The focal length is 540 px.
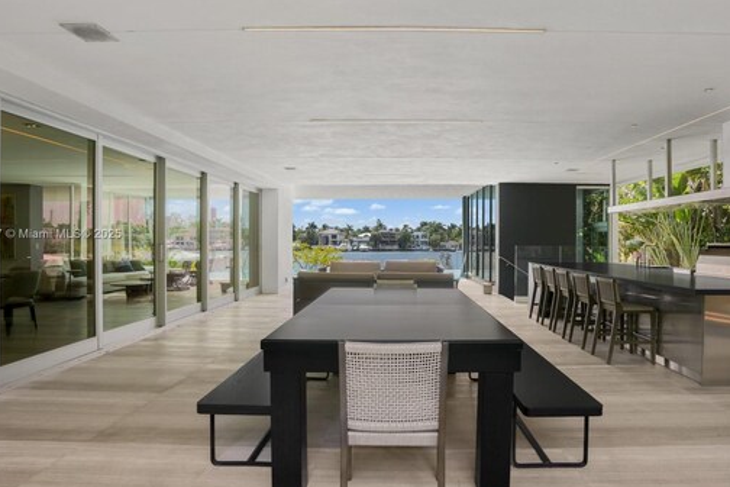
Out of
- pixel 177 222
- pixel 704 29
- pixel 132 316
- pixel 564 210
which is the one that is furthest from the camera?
pixel 564 210

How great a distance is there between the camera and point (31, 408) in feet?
14.2

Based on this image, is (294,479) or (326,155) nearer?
(294,479)

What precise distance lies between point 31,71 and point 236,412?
10.6ft

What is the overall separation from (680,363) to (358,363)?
13.6 feet

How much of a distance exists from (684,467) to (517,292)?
27.7ft

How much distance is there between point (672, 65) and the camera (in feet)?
13.5

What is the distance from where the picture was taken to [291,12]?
10.8 feet

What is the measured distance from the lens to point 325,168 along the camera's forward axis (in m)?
10.2

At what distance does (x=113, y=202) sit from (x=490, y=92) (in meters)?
4.61

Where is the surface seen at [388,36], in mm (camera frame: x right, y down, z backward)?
(164, -1395, -3651)

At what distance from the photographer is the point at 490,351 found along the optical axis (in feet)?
8.50

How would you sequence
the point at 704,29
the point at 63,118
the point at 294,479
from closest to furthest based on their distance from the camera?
1. the point at 294,479
2. the point at 704,29
3. the point at 63,118

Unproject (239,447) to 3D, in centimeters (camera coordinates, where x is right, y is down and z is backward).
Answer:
(-77, 126, -346)

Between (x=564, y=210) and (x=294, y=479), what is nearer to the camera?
(x=294, y=479)

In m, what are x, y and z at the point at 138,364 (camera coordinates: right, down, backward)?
(-2.29, 1.22, -5.70)

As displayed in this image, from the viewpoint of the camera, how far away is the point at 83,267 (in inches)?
241

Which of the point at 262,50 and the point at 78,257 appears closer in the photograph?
the point at 262,50

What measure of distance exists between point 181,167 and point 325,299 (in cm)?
534

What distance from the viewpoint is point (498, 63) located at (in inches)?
162

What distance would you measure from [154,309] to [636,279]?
6249 mm

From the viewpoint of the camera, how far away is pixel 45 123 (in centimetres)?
546

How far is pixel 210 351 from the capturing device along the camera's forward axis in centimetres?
629
